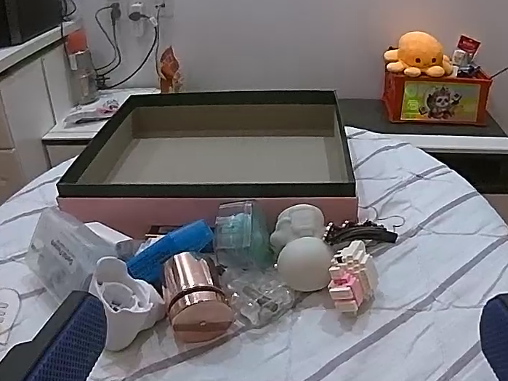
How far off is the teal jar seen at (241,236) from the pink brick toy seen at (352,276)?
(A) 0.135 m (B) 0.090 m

B

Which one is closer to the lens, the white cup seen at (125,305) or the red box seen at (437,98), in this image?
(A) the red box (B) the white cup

B

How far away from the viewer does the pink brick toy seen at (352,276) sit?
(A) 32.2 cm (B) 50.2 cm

A

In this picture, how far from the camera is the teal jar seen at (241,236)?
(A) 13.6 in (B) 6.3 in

A

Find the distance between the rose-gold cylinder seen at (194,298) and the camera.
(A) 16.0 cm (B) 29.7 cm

B

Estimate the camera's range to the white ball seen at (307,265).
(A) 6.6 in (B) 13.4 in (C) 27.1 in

B

